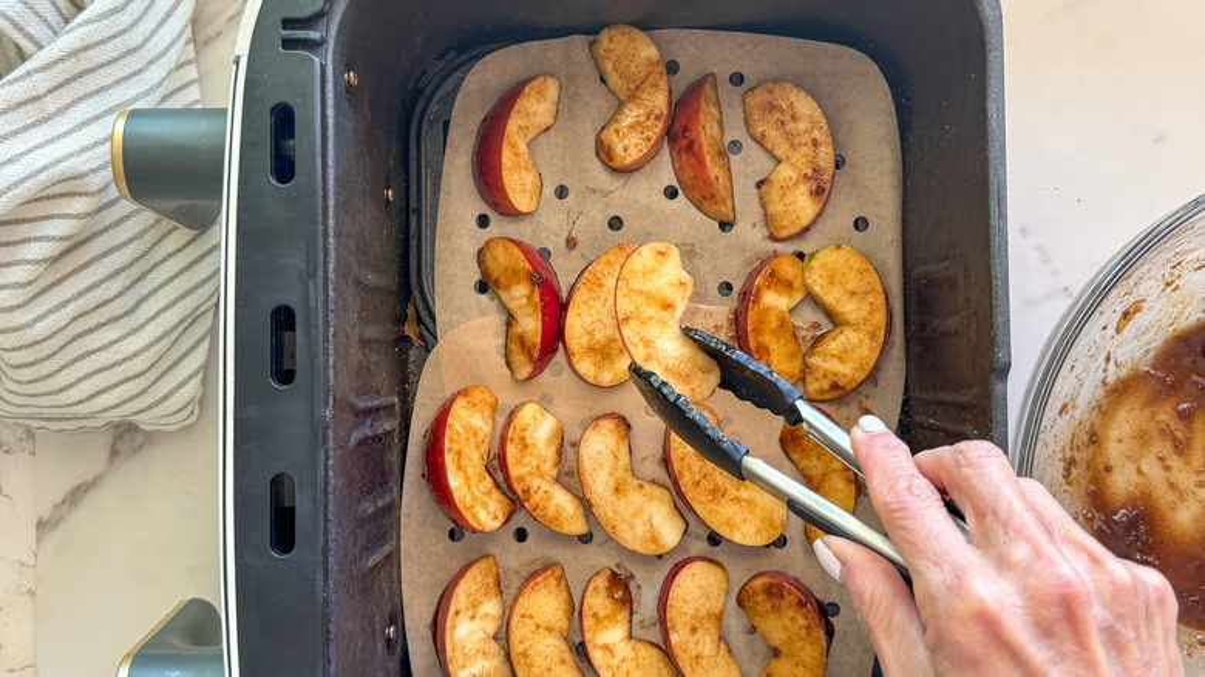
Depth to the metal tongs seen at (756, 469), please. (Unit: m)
around 0.343 m
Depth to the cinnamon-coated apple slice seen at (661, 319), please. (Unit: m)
around 0.422 m
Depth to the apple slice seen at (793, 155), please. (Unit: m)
around 0.433 m
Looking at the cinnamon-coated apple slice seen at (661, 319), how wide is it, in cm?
around 3.3 cm
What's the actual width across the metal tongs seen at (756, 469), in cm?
around 3.8 cm
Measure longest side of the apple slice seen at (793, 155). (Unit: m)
around 0.066 m
